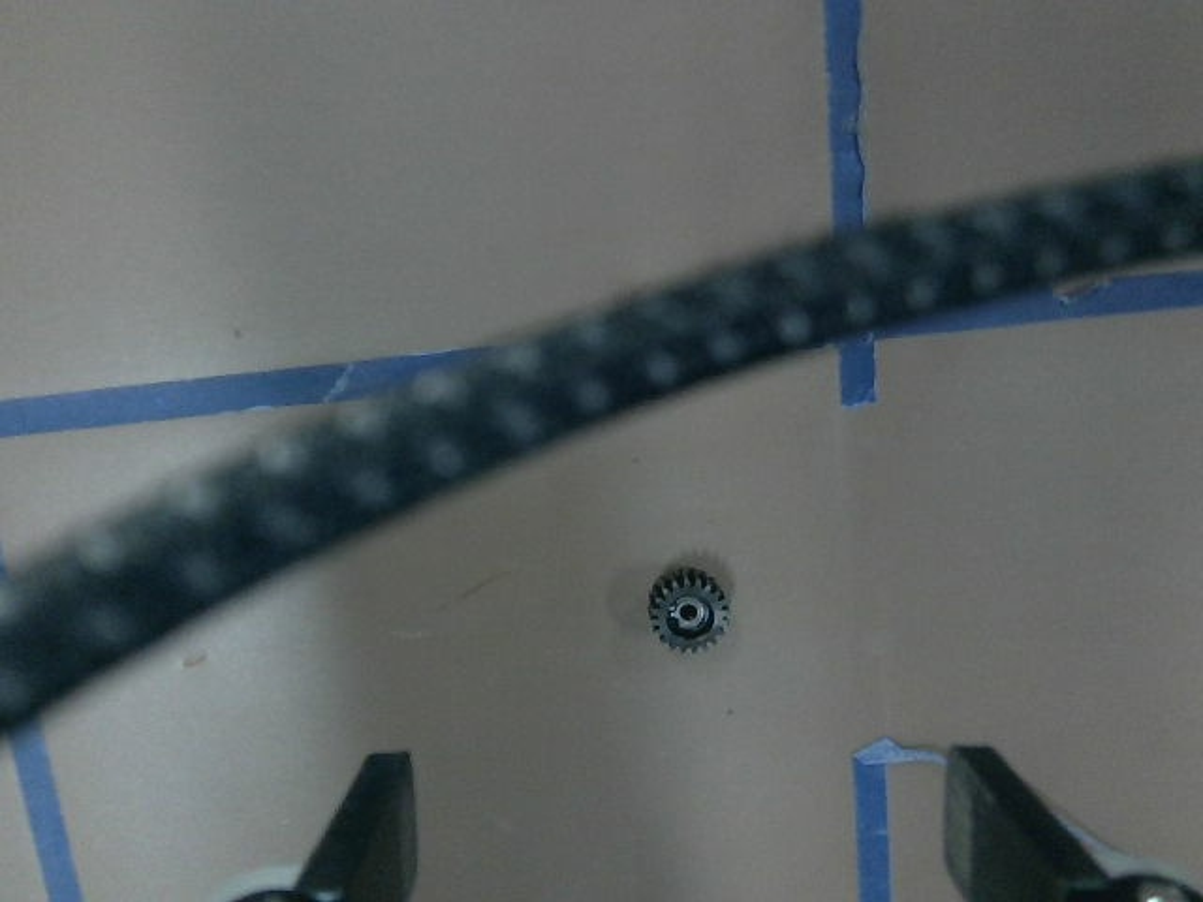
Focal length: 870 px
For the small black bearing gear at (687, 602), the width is 0.022 metres.
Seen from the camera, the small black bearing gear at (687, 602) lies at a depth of 0.242 metres.
